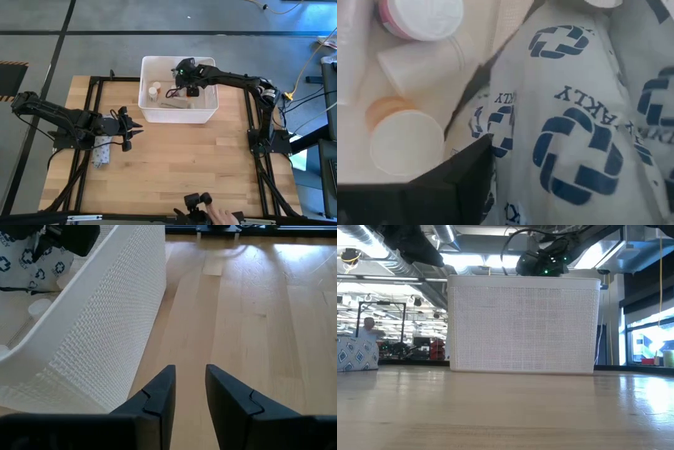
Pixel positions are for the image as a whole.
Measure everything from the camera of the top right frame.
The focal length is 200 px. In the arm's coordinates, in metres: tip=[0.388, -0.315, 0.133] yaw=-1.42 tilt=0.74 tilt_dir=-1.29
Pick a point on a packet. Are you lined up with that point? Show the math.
Packet: pixel (583, 144)
Going straight down, the gripper lands at: (435, 104)
Offset right in the image ≈ -0.013 m, ignoring height (the point only appears right of the landing spot because of the viewpoint)
Offset up in the image ≈ 0.018 m, ignoring height (the point only appears below the landing spot because of the viewpoint)
Image right, in the arm's axes = (cos(yaw), sin(yaw)) = (cos(-1.42), sin(-1.42)) = (0.150, -0.989)
Image up, in the arm's axes = (-sin(yaw), cos(yaw)) = (0.989, 0.150)
Move = offset right * image right + offset up * image up = -0.013 * (0.150, -0.989) + 0.018 * (0.989, 0.150) = (0.016, 0.016) m
Target = tip + move = (0.388, -0.315) + (0.016, 0.016) = (0.404, -0.299) m
Distance to move = sqrt(0.016^2 + 0.016^2) = 0.023 m
Lined up (within 0.02 m)? 0.023 >= 0.02, so no
